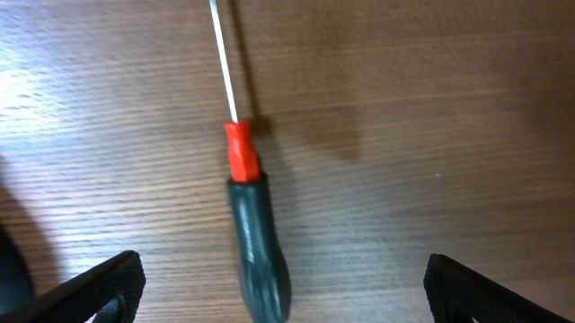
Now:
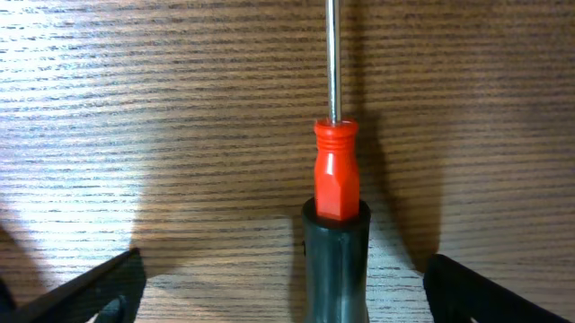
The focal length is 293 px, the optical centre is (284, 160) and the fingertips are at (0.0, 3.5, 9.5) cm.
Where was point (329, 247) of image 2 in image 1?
[243, 200]
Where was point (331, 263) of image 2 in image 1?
[247, 211]
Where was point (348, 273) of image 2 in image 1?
[258, 217]
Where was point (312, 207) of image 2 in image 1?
[230, 177]
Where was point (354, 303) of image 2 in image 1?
[267, 239]
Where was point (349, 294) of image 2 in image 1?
[261, 232]
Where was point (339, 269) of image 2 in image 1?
[251, 214]
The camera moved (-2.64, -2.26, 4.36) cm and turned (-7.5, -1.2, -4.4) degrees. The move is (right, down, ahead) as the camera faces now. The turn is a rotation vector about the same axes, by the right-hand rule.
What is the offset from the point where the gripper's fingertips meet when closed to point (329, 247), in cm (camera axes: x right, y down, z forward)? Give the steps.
In image 1: (243, 200)
Lens distortion: small
With the camera's turn undone = (243, 200) rotated by (7.5, 1.2, 4.4) degrees = (248, 158)
Disparity in y = 158 - 247 = -89 px
Pixels from centre = 158 - 160 = -2 px
Depth = (focal length * move down - pixels from centre * move ahead) / disparity = (293 * (-2.26) - (-2) * 4.36) / (-89) = (-662.18 - (-8.72)) / (-89) = -653.46 / (-89) = 7.3 cm
Right of the camera = (x - centre x) * depth / focal length = (329 - 284) * 7.3 / 293 = 1.1 cm
Down from the camera = (y - centre y) * depth / focal length = (247 - 160) * 7.3 / 293 = 2.2 cm
From the fingertips = (right, down, depth) - fingertips = (1.1, 2.2, 7.3) - (0.0, 3.5, 9.5) = (1.1, -1.3, -2.2) cm
Would the fingertips close on that exact spot? no
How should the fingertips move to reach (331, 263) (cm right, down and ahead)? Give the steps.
In image 1: (247, 211)
Lens distortion: small
With the camera's turn undone = (247, 211) rotated by (7.5, 1.2, 4.4) degrees = (251, 169)
Disparity in y = 169 - 263 = -94 px
Pixels from centre = 169 - 160 = 9 px
Depth = (focal length * move down - pixels from centre * move ahead) / disparity = (293 * (-2.26) - 9 * 4.36) / (-94) = (-662.18 - 39.24) / (-94) = -701.42 / (-94) = 7.5 cm
Right of the camera = (x - centre x) * depth / focal length = (331 - 284) * 7.5 / 293 = 1.2 cm
Down from the camera = (y - centre y) * depth / focal length = (263 - 160) * 7.5 / 293 = 2.6 cm
From the fingertips = (right, down, depth) - fingertips = (1.2, 2.6, 7.5) - (0.0, 3.5, 9.5) = (1.2, -0.9, -2.0) cm
Would the fingertips close on that exact spot? maybe
